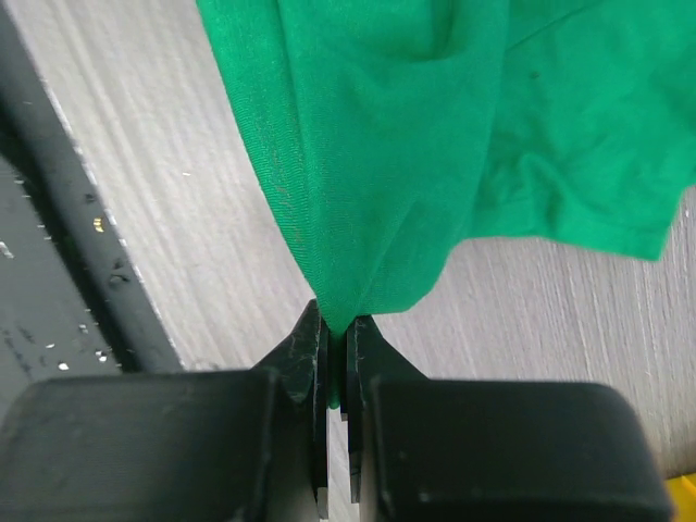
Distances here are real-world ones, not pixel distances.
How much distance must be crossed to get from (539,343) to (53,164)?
35.6 cm

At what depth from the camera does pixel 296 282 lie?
0.293 meters

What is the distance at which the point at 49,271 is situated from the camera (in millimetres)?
282

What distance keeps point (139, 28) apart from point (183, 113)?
5.1cm

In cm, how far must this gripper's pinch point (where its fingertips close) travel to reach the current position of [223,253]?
16.0

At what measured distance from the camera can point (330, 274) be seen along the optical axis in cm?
12.0

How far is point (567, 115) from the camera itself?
265 millimetres

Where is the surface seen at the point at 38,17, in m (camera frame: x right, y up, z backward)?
(-0.177, 0.138, -0.241)

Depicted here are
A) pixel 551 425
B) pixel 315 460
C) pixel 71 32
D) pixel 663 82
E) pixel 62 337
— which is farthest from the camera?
pixel 62 337

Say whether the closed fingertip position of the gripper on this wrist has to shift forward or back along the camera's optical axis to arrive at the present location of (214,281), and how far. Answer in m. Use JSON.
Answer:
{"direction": "forward", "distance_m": 0.141}

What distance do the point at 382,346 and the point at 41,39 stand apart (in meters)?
0.278

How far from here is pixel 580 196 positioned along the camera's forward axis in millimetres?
280

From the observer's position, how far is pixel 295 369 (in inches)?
3.36

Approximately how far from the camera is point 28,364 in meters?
0.298

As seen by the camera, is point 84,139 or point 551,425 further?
point 84,139

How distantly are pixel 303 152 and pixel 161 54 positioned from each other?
182 millimetres

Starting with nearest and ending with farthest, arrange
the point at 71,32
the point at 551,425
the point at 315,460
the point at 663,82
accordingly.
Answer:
the point at 551,425 → the point at 315,460 → the point at 71,32 → the point at 663,82

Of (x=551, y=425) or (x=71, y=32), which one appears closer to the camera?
(x=551, y=425)

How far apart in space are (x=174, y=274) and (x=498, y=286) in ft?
0.736

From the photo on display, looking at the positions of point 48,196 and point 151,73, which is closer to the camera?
point 151,73

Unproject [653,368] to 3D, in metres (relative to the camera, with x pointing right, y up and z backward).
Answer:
(0.235, -0.083, -0.326)

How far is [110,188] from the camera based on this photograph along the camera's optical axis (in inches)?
10.60

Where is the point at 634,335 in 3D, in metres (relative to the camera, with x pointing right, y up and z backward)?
(0.214, -0.056, -0.317)

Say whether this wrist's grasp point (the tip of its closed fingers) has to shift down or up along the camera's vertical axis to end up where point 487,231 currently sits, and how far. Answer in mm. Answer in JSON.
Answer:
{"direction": "up", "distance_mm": 38}

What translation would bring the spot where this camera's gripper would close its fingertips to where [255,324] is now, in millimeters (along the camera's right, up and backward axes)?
(-64, -27, -151)

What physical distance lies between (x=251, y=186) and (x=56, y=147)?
12.5cm

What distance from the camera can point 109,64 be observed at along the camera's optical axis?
0.818 ft
